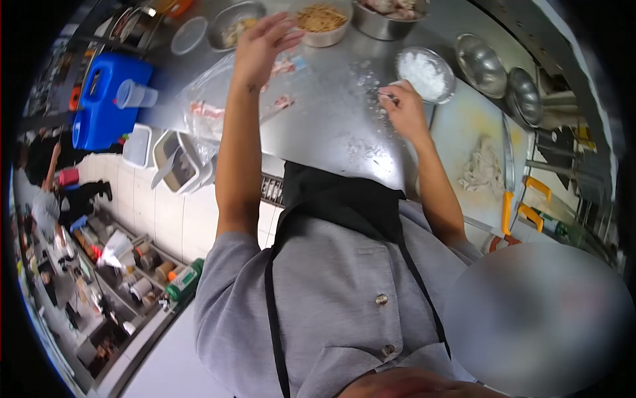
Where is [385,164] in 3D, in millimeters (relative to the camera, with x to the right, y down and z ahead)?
(151, -93, 458)

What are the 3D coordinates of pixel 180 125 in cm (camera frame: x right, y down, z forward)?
(-40.3, -22.4, 44.7)

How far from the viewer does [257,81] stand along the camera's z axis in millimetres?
255

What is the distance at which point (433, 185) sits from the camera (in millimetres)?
340

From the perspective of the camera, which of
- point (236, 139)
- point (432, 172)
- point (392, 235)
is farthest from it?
point (432, 172)

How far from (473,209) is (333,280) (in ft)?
1.57

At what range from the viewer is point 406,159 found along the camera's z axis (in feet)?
1.50

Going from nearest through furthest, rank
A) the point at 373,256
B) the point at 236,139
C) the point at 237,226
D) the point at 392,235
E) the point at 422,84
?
the point at 373,256
the point at 392,235
the point at 236,139
the point at 237,226
the point at 422,84

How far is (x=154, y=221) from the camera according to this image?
1490mm

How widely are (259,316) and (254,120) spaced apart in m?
0.27

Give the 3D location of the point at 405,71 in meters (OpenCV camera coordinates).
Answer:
(0.195, -0.309, 0.369)

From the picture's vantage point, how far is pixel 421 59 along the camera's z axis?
351mm

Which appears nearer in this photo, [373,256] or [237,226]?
[373,256]

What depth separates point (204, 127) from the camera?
0.45m

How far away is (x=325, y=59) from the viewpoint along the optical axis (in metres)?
0.40

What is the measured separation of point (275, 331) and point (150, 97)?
764mm

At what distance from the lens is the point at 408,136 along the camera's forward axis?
333 mm

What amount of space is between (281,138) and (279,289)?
14.75 inches

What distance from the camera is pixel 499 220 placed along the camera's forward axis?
1.503 feet

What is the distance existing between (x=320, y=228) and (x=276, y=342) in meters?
0.16

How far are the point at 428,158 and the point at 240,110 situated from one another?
0.33m

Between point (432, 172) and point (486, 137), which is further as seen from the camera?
point (486, 137)

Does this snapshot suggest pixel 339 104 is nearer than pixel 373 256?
No
